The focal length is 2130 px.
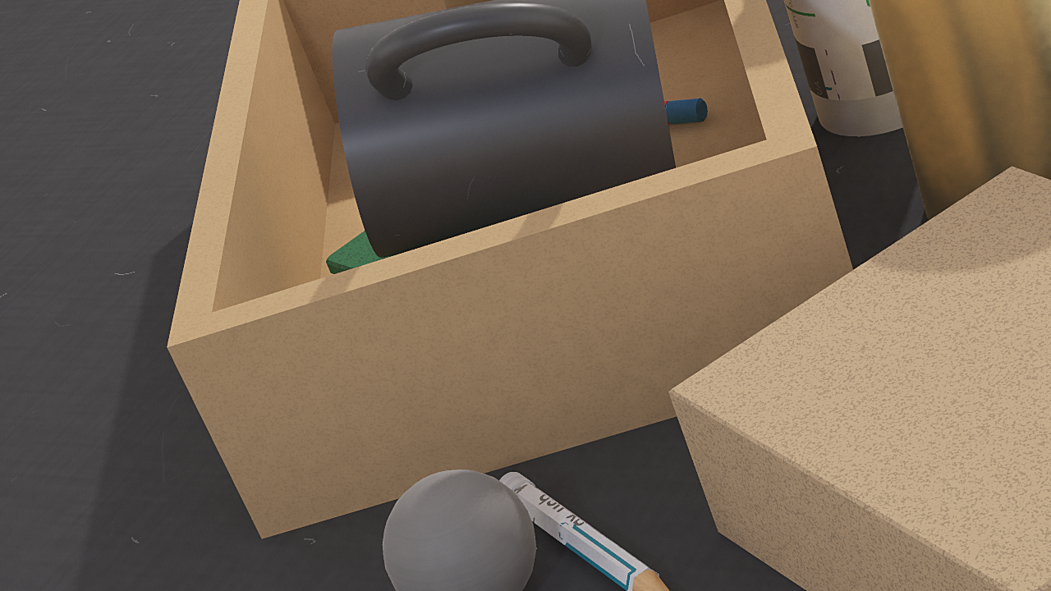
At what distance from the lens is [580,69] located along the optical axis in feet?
2.158

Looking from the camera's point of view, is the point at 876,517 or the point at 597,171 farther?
the point at 597,171

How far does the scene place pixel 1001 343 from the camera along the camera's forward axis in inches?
21.29

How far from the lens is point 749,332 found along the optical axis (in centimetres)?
63.8

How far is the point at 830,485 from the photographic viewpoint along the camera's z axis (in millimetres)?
516

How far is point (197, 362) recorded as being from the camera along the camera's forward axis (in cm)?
63.7

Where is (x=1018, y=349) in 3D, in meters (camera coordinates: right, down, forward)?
(0.124, 0.014, 0.536)

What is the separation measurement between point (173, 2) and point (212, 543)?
0.512 m

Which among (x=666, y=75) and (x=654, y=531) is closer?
(x=654, y=531)

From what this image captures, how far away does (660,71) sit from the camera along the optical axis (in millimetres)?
854

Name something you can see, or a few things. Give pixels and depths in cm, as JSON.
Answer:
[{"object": "ball", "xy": [459, 535], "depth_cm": 57.4}]

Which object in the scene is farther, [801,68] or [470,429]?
[801,68]

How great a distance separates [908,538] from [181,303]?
258 millimetres

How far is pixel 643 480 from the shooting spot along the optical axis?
63.0cm

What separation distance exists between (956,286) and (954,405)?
0.053 m

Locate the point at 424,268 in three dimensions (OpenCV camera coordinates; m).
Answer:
(-0.030, -0.008, 0.623)

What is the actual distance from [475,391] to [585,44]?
110 millimetres

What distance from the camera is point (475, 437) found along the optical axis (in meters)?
0.654
